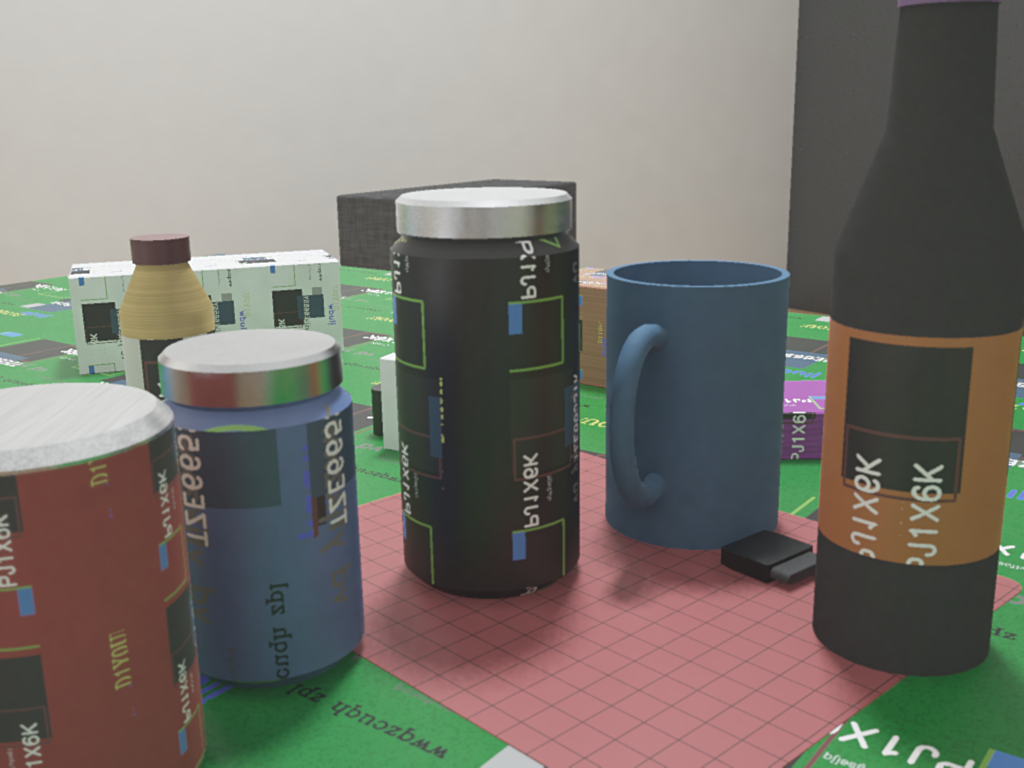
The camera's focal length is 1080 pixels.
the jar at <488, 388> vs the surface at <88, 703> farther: jar at <488, 388>
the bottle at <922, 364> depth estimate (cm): 33
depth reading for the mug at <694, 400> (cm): 45
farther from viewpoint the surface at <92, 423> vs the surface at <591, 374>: surface at <591, 374>
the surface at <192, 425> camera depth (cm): 33
